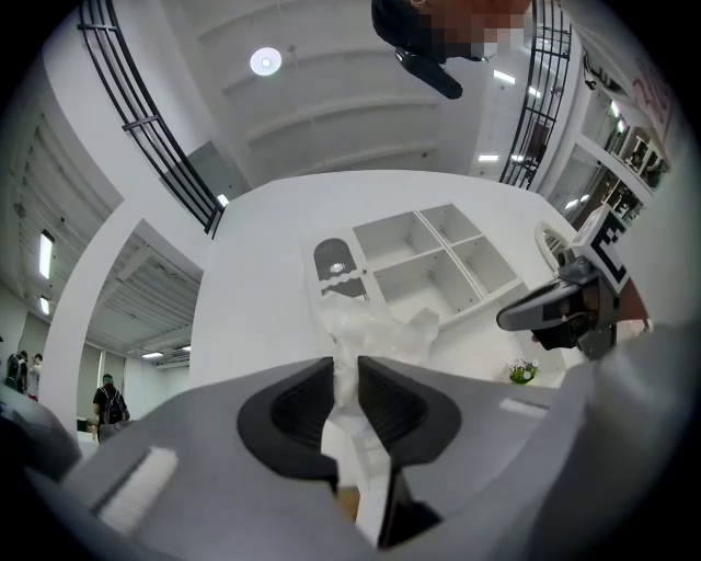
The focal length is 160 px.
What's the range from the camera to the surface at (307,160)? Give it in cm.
Approximately 398.4 cm.
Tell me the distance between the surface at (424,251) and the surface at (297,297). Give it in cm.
Approximately 84.9 cm.
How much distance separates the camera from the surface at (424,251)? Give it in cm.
Approximately 96.4 cm.
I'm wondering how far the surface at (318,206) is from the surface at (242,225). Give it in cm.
Approximately 92.5 cm.
